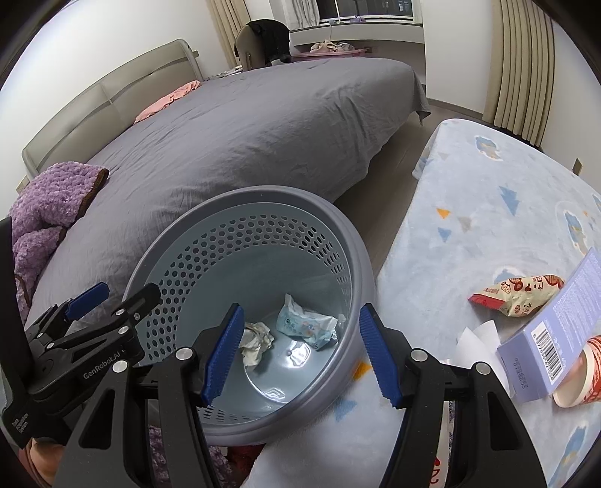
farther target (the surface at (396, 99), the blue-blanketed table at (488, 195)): surface at (396, 99)
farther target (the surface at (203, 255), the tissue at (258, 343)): tissue at (258, 343)
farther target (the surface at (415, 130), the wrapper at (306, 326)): surface at (415, 130)
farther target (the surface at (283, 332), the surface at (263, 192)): surface at (283, 332)
